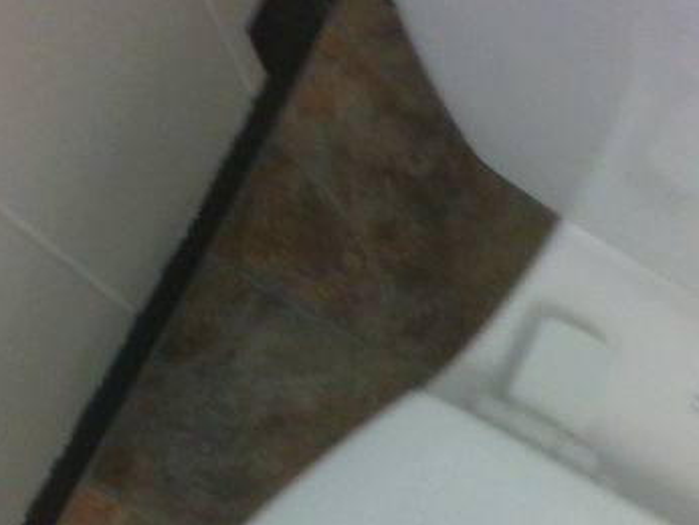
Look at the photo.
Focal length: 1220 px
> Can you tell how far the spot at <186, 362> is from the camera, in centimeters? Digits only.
86.0
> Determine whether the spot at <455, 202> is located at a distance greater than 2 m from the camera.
no
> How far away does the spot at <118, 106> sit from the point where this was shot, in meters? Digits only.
0.650
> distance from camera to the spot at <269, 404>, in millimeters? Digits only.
853
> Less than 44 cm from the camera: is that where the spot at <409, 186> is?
no
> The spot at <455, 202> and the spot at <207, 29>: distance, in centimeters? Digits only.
24.9
